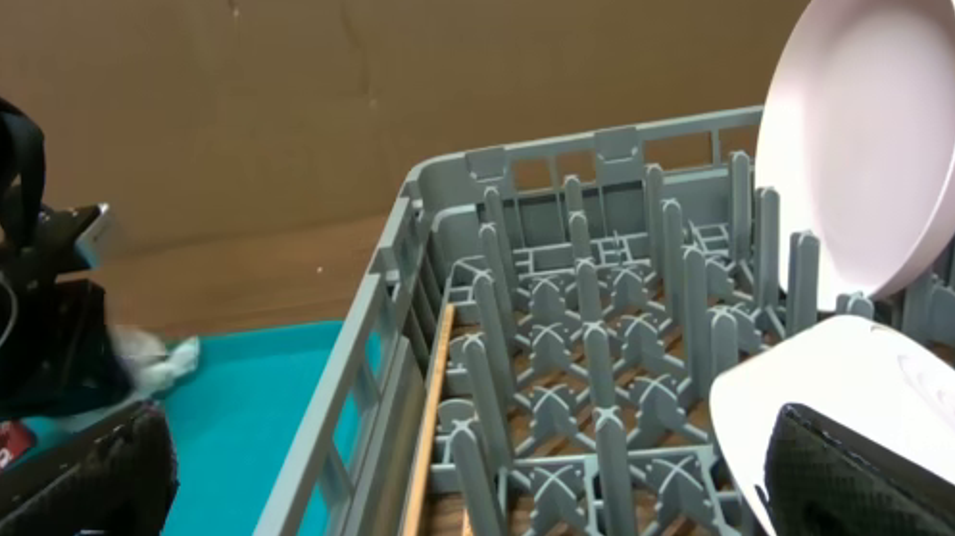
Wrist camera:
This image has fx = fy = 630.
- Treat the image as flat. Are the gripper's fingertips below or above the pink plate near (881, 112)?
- The gripper's fingertips appear below the pink plate near (881, 112) in the image.
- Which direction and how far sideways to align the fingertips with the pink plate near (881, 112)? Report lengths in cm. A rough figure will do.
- It's 21 cm right.
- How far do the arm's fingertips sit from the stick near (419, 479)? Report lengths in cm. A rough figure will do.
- Estimated at 23 cm.
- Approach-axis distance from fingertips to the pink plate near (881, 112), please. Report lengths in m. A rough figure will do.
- 0.24 m more.
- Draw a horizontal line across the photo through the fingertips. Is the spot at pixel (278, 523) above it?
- No.
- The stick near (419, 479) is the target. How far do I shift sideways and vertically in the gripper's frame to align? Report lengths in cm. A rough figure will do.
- Shift 2 cm left and 17 cm down.
